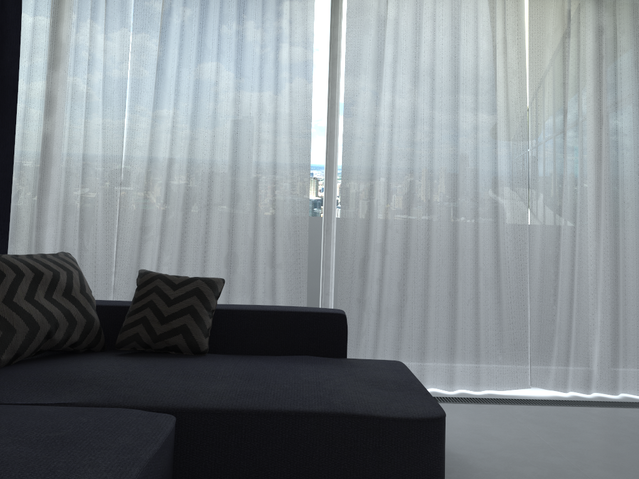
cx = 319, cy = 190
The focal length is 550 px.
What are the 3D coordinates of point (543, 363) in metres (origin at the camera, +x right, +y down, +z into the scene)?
(1.29, 0.99, 3.17)

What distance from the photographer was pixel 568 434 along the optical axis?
2.49 m

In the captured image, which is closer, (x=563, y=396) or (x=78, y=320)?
(x=78, y=320)

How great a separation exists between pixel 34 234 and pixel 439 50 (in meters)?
2.63

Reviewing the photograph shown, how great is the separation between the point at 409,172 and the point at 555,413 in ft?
4.82

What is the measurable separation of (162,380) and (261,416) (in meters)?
0.41

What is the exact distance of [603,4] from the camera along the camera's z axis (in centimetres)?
335

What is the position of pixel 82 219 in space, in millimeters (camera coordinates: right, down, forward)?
(-1359, 166, 3163)

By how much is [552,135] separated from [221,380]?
7.98 feet

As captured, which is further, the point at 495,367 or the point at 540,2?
the point at 540,2

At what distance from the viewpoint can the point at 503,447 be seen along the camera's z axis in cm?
229

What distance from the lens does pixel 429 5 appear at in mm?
3371

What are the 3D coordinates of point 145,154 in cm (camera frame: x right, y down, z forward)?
(-104, -22, 330)

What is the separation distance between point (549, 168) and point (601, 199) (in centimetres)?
34

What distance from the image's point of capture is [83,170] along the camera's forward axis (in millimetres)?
3187

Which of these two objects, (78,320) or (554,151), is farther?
(554,151)

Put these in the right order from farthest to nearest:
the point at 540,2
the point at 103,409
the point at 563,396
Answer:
the point at 540,2 > the point at 563,396 > the point at 103,409

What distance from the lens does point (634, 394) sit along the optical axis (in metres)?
3.17

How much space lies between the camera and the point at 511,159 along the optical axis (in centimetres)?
326

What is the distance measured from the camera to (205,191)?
3255 millimetres

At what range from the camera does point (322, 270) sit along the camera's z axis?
3307 millimetres

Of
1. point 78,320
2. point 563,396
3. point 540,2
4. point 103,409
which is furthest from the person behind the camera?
point 540,2

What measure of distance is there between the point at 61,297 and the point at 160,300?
0.40 metres
